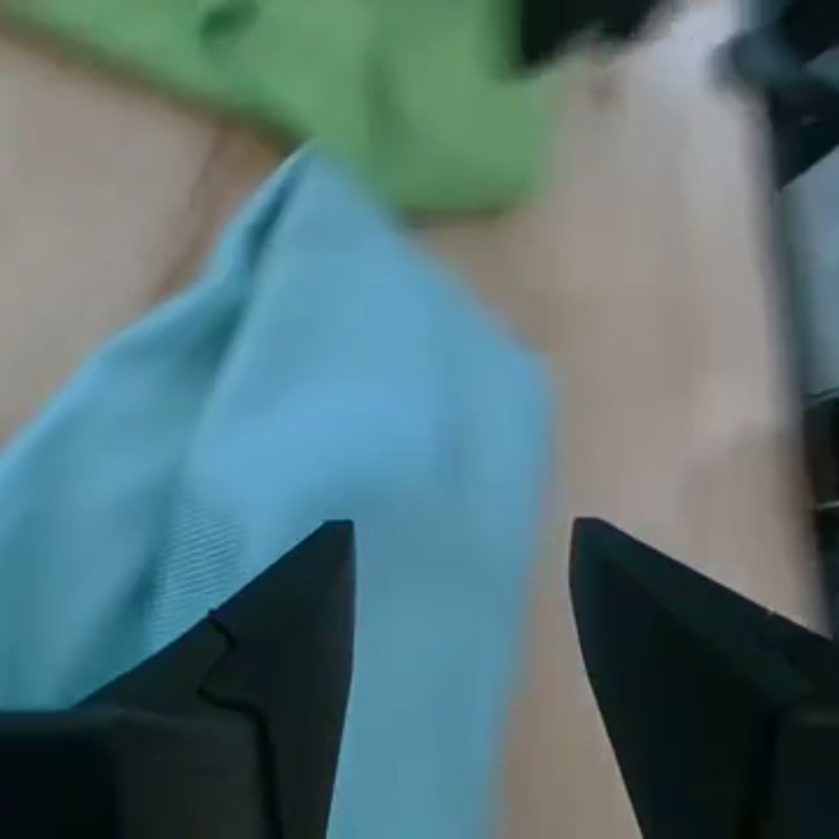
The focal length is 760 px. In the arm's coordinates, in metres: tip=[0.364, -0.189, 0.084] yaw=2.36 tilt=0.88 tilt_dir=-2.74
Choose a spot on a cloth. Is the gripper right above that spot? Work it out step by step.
Cloth: pixel (325, 397)
Where the gripper would land: (288, 652)
Error right in the picture ~ -0.006 m (measured in the arm's xy plane; from this camera angle, the point appears right of the landing spot)
Error up in the picture ~ 0.050 m
Picture right, in the arm's axes = (cos(yaw), sin(yaw)) = (cos(2.36), sin(2.36)) = (-0.710, 0.704)
Picture up, in the arm's axes = (-sin(yaw), cos(yaw)) = (-0.704, -0.710)
Move = error right * picture right + error up * picture up = -0.006 * (-0.710, 0.704) + 0.050 * (-0.704, -0.710) = (-0.031, -0.040) m
Goal = tip + move = (0.364, -0.189) + (-0.031, -0.040) = (0.333, -0.229) m
Distance to move = sqrt((-0.031)**2 + (-0.040)**2) = 0.051 m
Lined up (within 0.02 m)? 0.051 >= 0.02, so no
